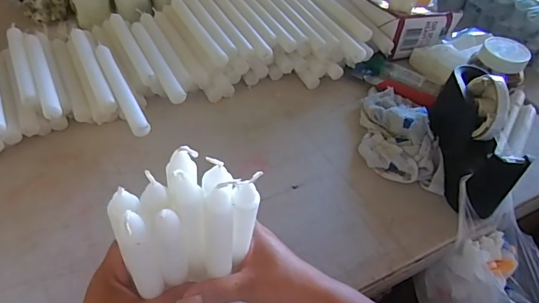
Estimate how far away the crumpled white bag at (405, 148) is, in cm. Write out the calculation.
Edges: (392, 89), (392, 181)
Real size ≈ 13.1 cm
Size in pixels = 181 − 89 = 92 px
Focal length ≈ 400 px
Depth = focal length × real size / size in pixels = 400 × 13.1 / 92 = 57.0 cm
